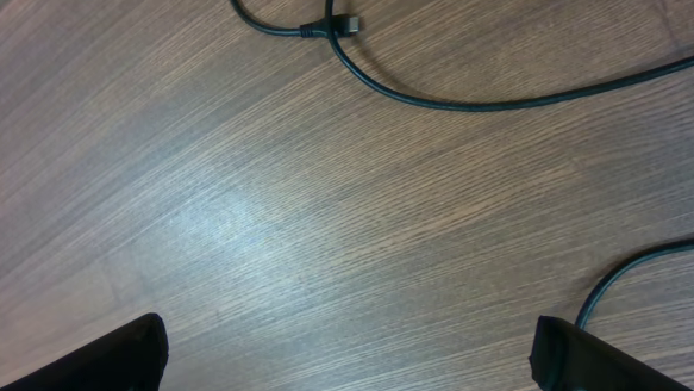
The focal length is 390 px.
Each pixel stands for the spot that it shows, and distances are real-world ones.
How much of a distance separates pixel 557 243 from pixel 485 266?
4.9 centimetres

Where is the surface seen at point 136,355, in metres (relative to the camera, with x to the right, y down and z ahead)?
(-0.044, 0.034, 0.082)

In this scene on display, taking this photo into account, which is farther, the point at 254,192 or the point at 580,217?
the point at 254,192

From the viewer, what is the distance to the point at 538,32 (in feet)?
0.806

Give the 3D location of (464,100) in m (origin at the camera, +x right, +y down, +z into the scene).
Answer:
(0.081, -0.065, 0.263)

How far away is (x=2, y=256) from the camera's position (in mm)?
423

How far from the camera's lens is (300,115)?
11.89 inches

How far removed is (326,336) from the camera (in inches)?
12.01

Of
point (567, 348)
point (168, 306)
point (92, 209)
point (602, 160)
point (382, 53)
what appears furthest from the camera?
point (92, 209)

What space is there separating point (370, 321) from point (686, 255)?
0.207 meters

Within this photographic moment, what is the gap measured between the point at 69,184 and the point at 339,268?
0.955 feet

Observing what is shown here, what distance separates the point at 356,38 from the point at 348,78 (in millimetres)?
29

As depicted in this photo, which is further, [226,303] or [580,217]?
[226,303]

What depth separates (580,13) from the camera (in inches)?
9.35

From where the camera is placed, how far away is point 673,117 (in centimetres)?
22.5

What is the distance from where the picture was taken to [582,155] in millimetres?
241

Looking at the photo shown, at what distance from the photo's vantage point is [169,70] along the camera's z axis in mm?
340
